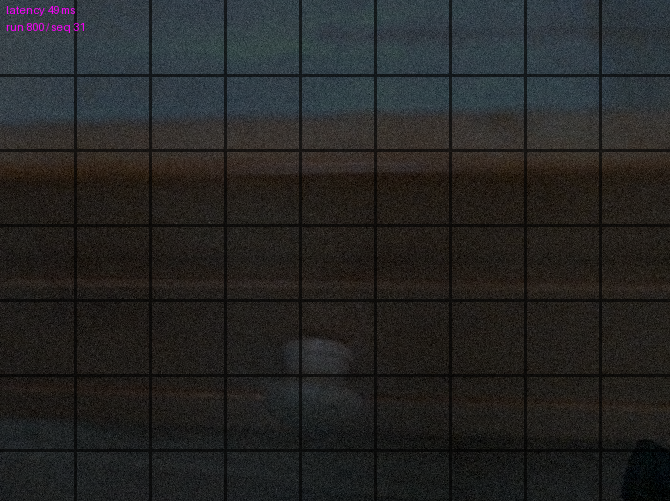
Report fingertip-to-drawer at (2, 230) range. 9.1 centimetres
